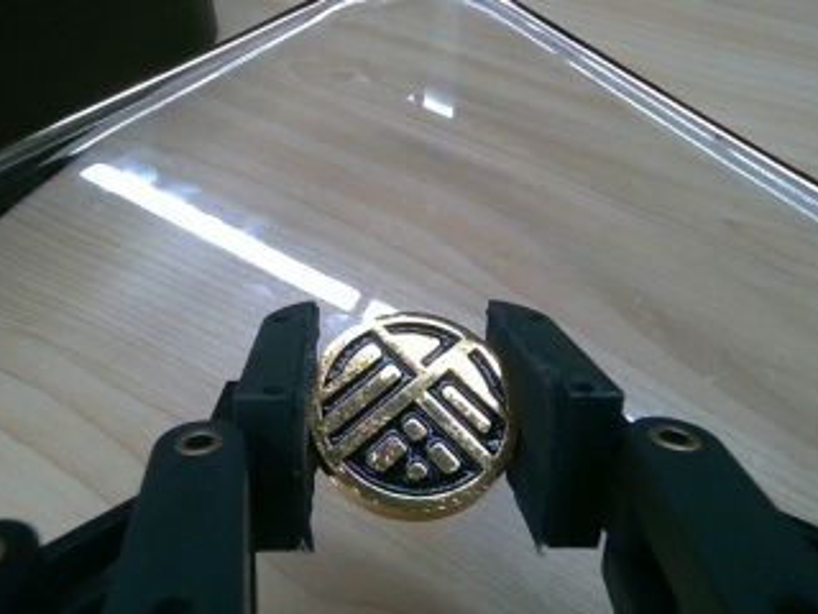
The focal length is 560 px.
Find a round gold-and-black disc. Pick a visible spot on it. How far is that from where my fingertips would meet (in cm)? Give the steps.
Where the fingertips would meet: at (397, 349), depth ≈ 11.2 cm
Round gold-and-black disc: at (412, 428), depth ≈ 7.7 cm
Ahead = object depth − fingertip depth = 7.7 − 11.2 = -3.5 cm
Right of the fingertips ≈ -0.1 cm
Down from the fingertips ≈ 0.8 cm
Total distance = √(ahead² + right² + down²) = √((-3.5)² + (-0.1)² + 0.8²) = 3.6 cm
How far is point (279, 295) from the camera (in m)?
0.176
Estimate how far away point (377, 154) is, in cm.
21.2
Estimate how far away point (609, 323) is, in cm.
17.2
